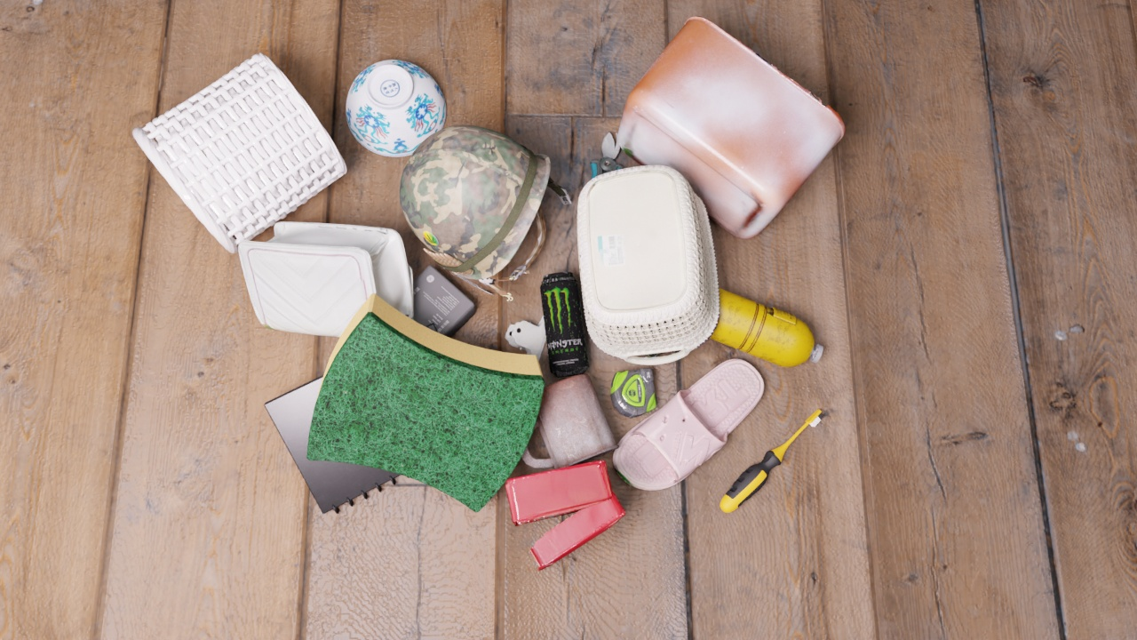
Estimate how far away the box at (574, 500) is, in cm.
100.1
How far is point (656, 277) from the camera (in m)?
0.985
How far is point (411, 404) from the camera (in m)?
0.946
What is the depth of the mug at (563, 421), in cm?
105.2
